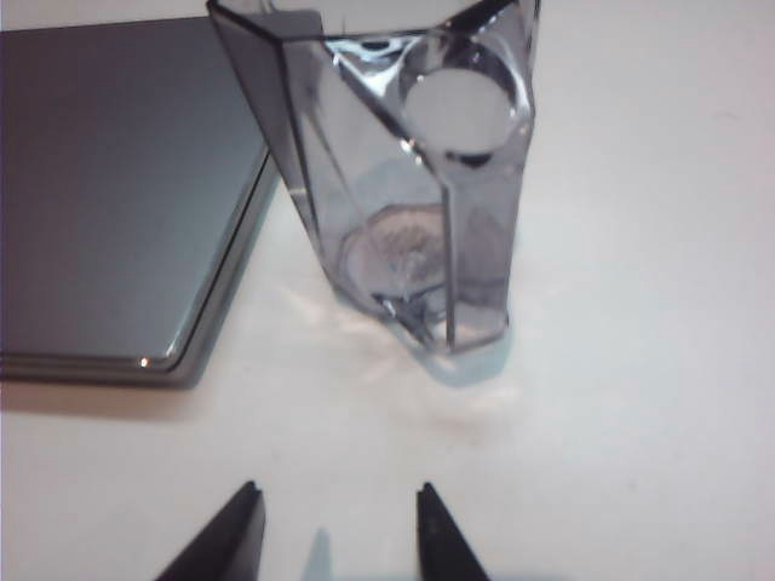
the laptop seen at (115, 182) ahead of fingertips along the gripper's pointing direction (cm): 15.4
side shift to align with the laptop seen at (115, 182) (cm; positive means right): -11.0
